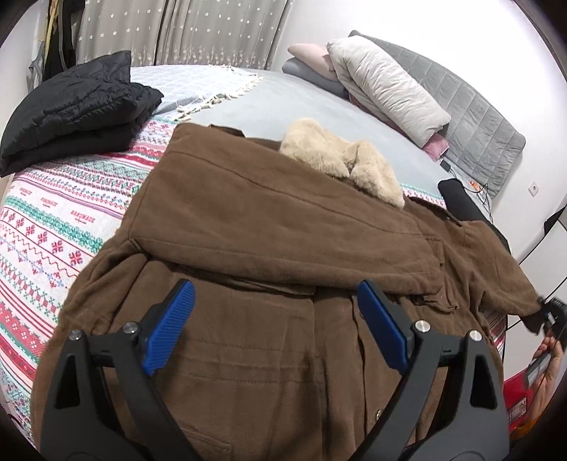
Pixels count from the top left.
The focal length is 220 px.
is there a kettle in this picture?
No, no kettle in view.
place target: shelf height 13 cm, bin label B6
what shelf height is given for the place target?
The shelf height is 13 cm.
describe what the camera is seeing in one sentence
A big brown coat is spread out on a bed with pillows behind it, and gripper fingers with blue pads show at the bottom while a hand at the right edge holds one end of the fabric.
Estimate the distance between the camera and the large brown coat located at (269, 241). (in cm)
Somewhere near 20.0 centimetres.
Camera distance of the point located at (383, 85) in cm?
Looks like 96.6 centimetres.
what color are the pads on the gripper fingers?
Blue
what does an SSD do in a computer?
It stores files and programs on flash memory, even when the power is off.
